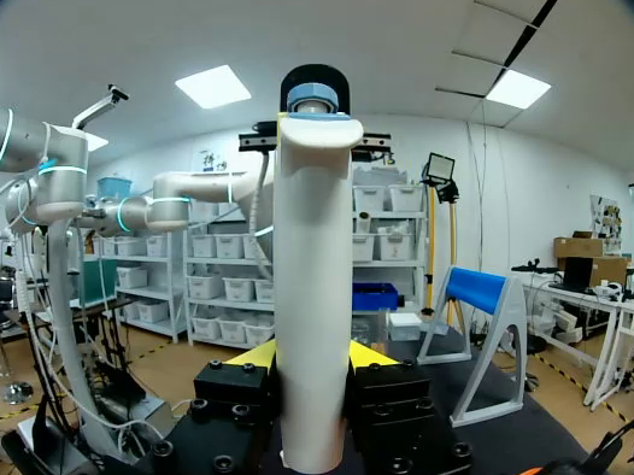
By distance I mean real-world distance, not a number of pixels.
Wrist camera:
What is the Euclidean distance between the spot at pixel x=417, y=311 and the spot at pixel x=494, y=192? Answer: about 1.75 m
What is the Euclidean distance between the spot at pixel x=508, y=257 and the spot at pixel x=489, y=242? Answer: about 0.33 m
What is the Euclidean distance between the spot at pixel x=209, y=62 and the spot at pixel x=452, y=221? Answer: about 2.64 m
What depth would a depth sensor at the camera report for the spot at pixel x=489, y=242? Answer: about 2.43 m
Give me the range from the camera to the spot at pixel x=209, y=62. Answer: about 1.70 m
